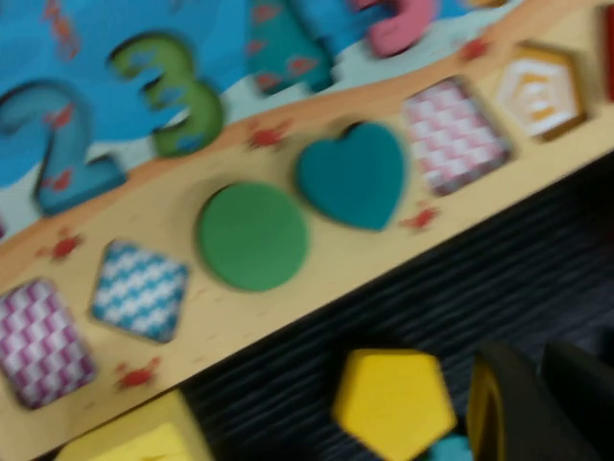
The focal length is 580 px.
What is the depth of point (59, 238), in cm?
16.8
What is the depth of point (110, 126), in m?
0.17
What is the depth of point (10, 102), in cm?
16.9
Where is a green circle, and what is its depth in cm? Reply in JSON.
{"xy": [251, 235], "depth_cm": 17.2}
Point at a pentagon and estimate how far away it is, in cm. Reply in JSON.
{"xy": [394, 404], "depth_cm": 17.6}
